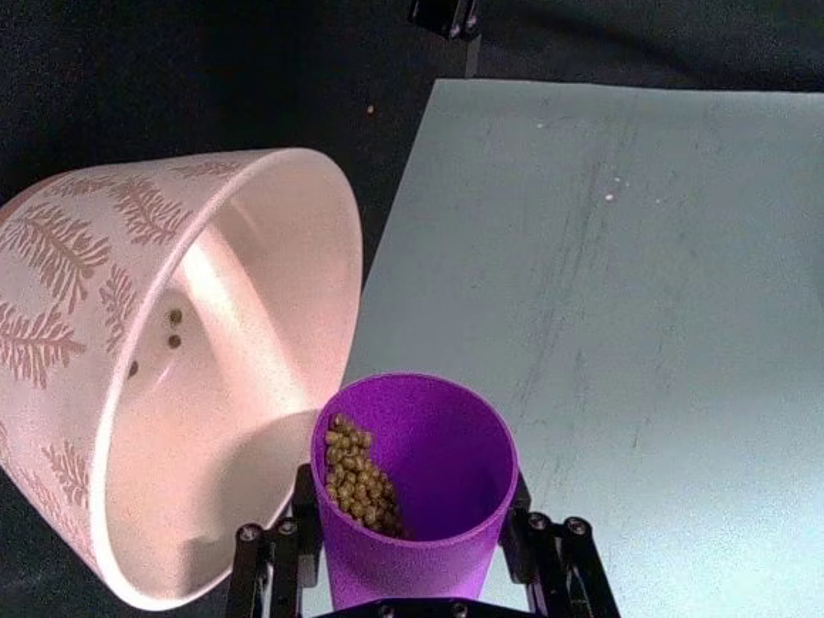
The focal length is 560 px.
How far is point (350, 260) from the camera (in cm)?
21.5
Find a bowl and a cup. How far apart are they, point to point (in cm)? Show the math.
Bowl: pixel (57, 304), depth: about 12.6 cm
Cup: pixel (409, 483), depth: about 16.6 cm
Difference in the image plane: about 9.9 cm
Depth difference = 16.6 - 12.6 = 4.0 cm
Straight-line distance = sqrt(difference in the image plane^2 + depth difference^2) = sqrt(9.9^2 + 4.0^2) = 10.7 cm
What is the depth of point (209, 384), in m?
0.230
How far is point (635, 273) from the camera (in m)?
0.713
